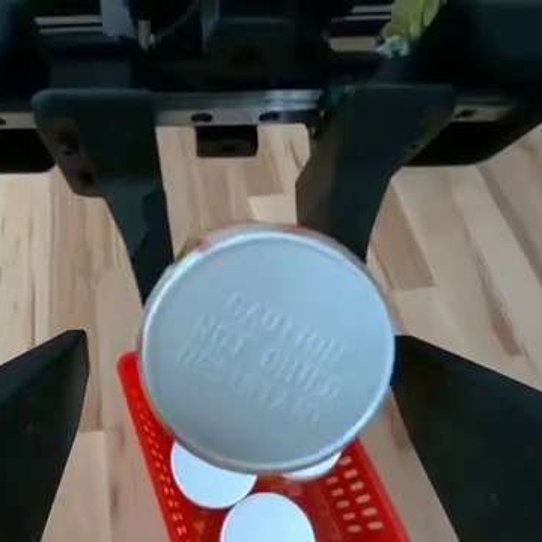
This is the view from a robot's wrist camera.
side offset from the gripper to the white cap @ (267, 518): 0.8 inches right
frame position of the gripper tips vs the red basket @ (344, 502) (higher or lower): higher
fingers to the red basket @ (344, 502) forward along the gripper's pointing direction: 4.9 inches
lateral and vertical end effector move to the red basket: 2.8 inches right; 6.5 inches down
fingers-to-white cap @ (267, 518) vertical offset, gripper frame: 5.3 inches down
